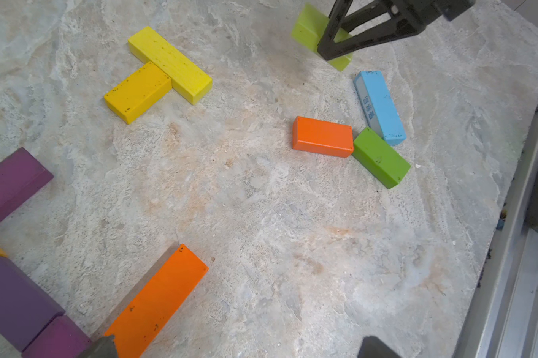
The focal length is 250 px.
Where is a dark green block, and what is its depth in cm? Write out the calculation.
Location: (377, 156)
Edge pixels: (357, 137), (401, 179)
Apparent span = √((401 - 357)² + (179 - 137)²) = 61 px
True span ≈ 5.8 cm
Depth = focal length · true span / apparent span = 250 · 5.8 / 61 = 23.8 cm
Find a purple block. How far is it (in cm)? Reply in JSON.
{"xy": [10, 183], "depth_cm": 18.9}
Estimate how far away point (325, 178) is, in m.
0.25
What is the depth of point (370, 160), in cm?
25.7
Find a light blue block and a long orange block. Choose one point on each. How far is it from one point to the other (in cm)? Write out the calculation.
Light blue block: at (375, 98), depth ≈ 28.1 cm
Long orange block: at (162, 295), depth ≈ 18.3 cm
Difference across the image ≈ 26.7 cm
Depth difference = 28.1 - 18.3 = 9.8 cm
Distance = √(difference across the image² + depth difference²) = √(26.7² + 9.8²) = 28.4 cm
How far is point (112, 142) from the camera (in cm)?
22.6
